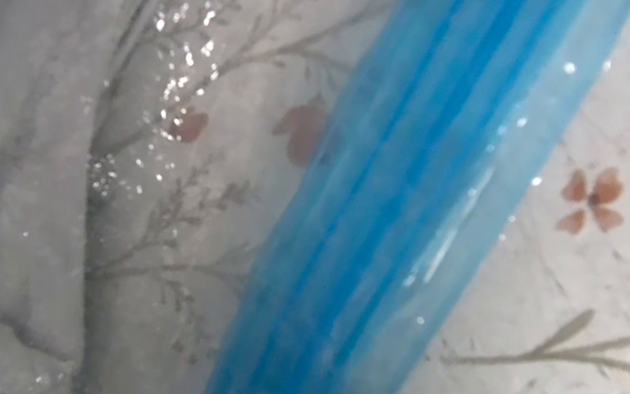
I need to know: is pixel [111, 373] over 6 centimeters from the camera? Answer in JSON. Answer: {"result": true}
Checking: how far is pixel [93, 276] from pixel [582, 109] (cm)? Answer in JSON. Answer: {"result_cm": 9.8}
Say how far pixel [556, 176] is from pixel [555, 48]. (in cm) Answer in JSON. Answer: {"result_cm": 2.0}
Determine the distance from pixel [111, 373] to pixel [64, 34]. (in cm) Answer in JSON. Answer: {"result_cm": 6.8}
How far is pixel [93, 276] from me, looking through this camera (cm)? Answer in JSON. Answer: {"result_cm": 11.4}
Let me know the depth of pixel [582, 109]. (in cm) Answer in JSON. Answer: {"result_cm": 9.8}
Estimate the distance from the camera to pixel [64, 34]. (in cm) Answer in JSON. Answer: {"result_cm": 11.2}
